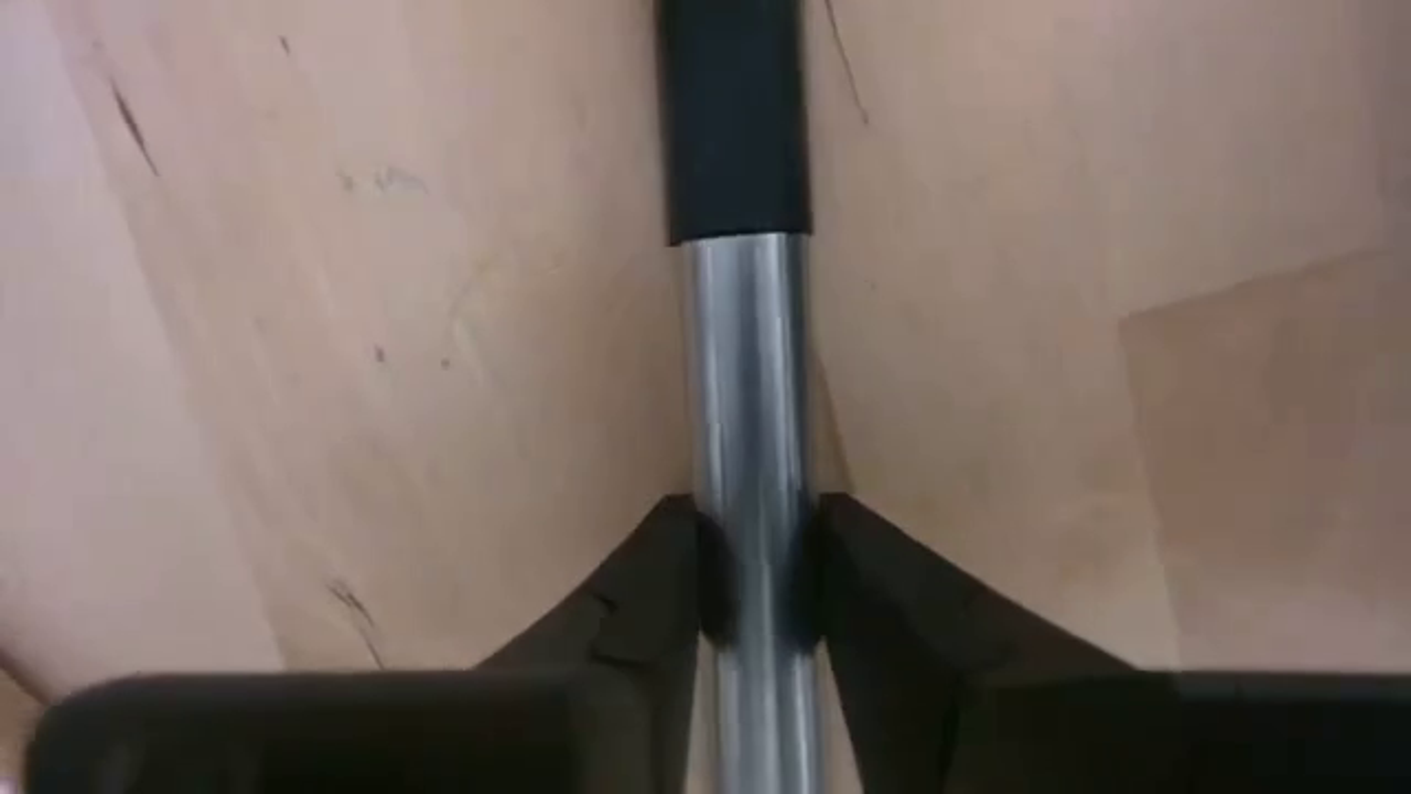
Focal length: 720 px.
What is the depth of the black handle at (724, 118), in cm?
8.6
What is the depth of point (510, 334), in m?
0.09
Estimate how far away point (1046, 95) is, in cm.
9.3
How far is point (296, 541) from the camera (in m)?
0.09
